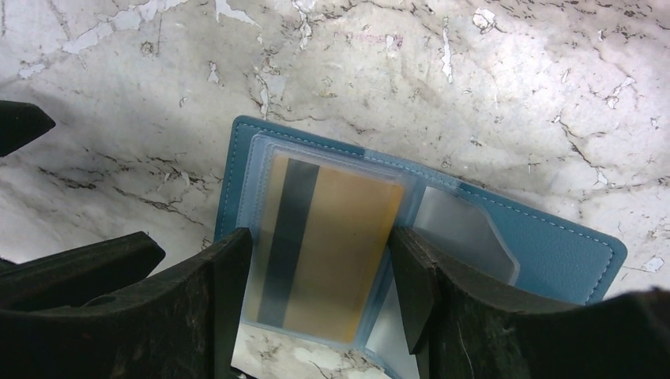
1. Locate the tan-gold credit card relative to the gripper fingertips. Express the answer as x, y, z in centimetres on the camera axes x right, y down, z forward.
0.4, -1.2, -0.1
